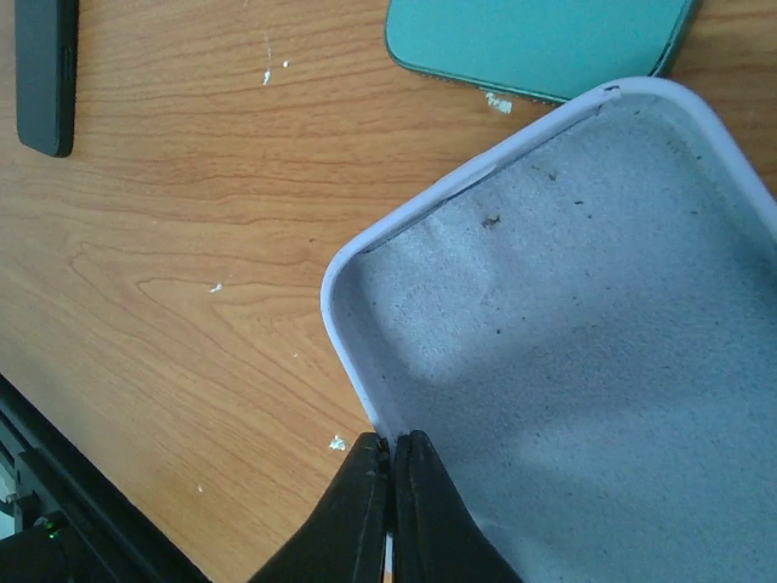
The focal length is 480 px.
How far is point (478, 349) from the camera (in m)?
0.098
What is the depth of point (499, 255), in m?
0.096
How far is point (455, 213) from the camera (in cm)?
9.9
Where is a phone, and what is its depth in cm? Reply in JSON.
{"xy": [540, 49], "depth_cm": 10.2}
